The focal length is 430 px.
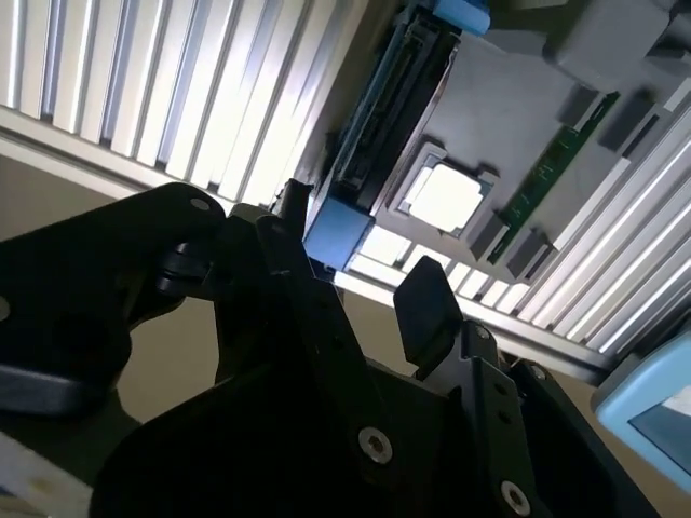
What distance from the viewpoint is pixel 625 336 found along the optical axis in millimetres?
395

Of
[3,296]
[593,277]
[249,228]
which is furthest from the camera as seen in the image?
[593,277]

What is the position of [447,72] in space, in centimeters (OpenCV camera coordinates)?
(3.4, -6.5, 14.4)

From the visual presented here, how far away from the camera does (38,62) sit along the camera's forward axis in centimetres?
27.8

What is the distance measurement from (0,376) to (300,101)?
269 millimetres

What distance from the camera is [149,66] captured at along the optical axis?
0.28 meters

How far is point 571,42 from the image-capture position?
0.15 meters

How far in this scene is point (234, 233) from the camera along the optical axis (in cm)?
10.2

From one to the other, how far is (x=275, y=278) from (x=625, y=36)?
14.7cm

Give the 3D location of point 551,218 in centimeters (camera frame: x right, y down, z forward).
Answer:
(15.8, -3.4, 32.7)

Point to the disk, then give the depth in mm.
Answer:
(340,232), 163 mm

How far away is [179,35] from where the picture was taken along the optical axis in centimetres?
27.0

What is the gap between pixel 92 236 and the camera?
0.253ft

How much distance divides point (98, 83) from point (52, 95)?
0.116ft

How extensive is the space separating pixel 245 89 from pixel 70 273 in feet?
0.82

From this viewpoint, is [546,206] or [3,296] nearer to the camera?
[3,296]

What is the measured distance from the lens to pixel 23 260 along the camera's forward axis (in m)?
0.07

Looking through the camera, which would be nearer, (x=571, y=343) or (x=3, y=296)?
(x=3, y=296)
